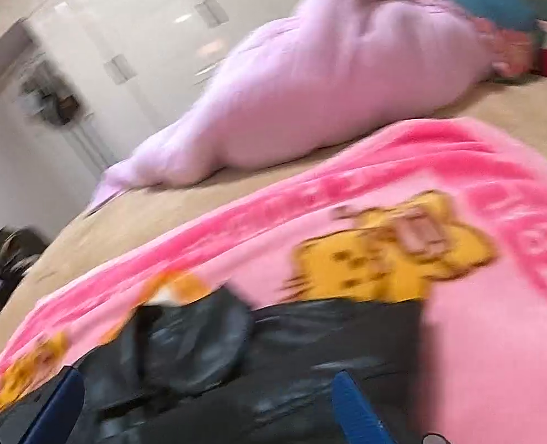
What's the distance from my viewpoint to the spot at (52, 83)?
~254.6 cm

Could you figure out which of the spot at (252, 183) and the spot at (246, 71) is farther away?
The spot at (252, 183)

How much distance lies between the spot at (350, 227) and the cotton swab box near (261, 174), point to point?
Not visible

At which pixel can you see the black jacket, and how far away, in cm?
(239, 416), 19.8 cm

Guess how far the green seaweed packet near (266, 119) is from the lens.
Not in the image

